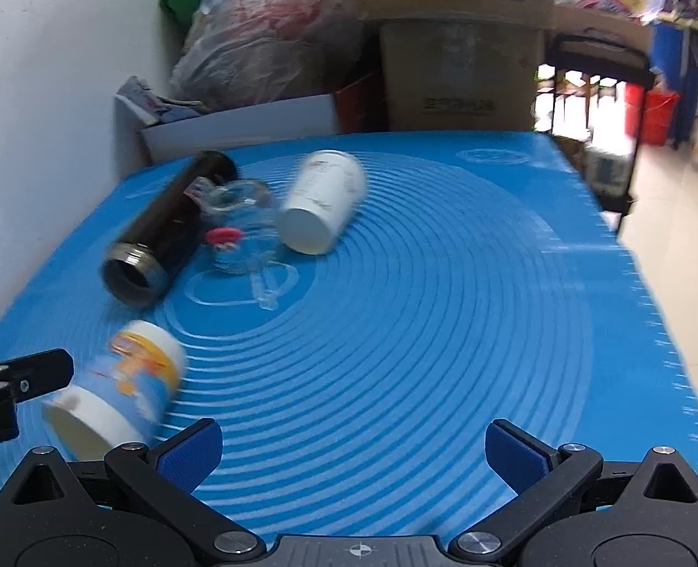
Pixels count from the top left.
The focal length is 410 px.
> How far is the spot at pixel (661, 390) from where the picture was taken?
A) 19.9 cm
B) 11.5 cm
A) 19.9 cm
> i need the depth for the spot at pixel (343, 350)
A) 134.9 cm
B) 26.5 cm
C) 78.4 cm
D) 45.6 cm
B) 26.5 cm
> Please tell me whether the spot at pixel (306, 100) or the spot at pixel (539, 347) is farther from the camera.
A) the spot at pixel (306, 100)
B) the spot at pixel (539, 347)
A) the spot at pixel (306, 100)
